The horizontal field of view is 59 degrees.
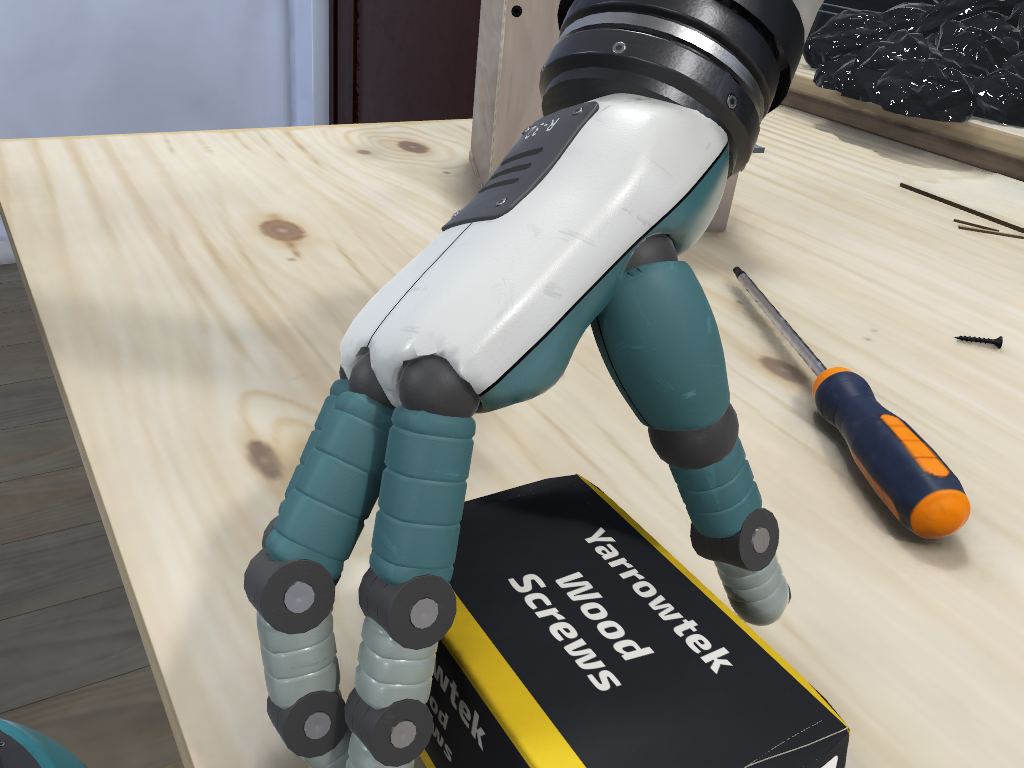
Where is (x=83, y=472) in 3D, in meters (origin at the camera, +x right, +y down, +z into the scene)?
(-0.868, 0.179, 1.830)

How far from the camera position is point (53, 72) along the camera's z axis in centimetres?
250.8

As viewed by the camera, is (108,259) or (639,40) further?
(108,259)

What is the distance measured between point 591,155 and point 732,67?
0.149 ft

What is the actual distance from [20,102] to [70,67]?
0.546 feet

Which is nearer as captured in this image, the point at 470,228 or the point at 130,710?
the point at 470,228

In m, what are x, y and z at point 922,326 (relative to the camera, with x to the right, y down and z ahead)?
(0.243, -0.034, 0.534)

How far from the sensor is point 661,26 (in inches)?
8.46

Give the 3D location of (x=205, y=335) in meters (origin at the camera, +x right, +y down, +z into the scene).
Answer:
(-0.149, -0.024, 0.439)

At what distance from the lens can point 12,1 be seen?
2383 mm

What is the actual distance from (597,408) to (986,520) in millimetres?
166

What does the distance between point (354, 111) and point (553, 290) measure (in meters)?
2.606

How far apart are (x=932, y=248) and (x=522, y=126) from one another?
12.55 inches

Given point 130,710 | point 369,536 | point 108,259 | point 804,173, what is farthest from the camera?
point 130,710

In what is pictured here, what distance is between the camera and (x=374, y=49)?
245.3cm

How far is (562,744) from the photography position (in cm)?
18.8

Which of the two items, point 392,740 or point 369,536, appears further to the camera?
point 369,536

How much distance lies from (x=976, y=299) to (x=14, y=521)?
1676mm

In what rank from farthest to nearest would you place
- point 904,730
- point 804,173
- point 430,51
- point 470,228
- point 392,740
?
point 430,51, point 804,173, point 904,730, point 470,228, point 392,740

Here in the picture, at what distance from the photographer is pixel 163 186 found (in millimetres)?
623

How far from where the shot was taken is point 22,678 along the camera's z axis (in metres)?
1.374

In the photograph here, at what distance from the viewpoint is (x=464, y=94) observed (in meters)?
2.087

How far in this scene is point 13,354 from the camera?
221.2cm
